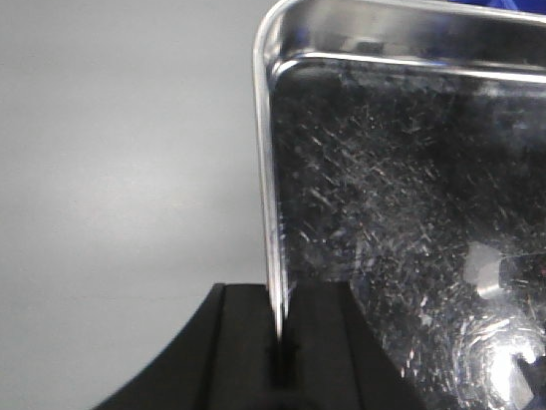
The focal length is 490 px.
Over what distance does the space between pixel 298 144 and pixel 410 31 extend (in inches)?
2.63

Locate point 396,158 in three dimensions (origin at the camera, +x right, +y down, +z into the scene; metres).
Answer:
(0.040, -0.015, 0.159)

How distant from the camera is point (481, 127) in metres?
0.177

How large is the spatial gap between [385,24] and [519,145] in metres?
0.067

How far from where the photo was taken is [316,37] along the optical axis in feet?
0.563

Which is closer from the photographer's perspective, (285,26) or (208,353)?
(208,353)

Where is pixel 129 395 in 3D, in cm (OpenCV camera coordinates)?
(-2.1, 2.7, 7.3)

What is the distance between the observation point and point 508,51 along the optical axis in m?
0.197

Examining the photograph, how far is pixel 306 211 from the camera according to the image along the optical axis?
14.7 centimetres

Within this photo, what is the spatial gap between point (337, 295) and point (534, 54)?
0.160 metres

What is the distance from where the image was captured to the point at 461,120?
0.175 meters

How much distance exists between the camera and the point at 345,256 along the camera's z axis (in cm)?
14.5

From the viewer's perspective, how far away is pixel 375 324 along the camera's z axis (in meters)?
0.144

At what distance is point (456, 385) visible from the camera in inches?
5.62

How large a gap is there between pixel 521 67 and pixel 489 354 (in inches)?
4.74

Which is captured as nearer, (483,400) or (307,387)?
(307,387)
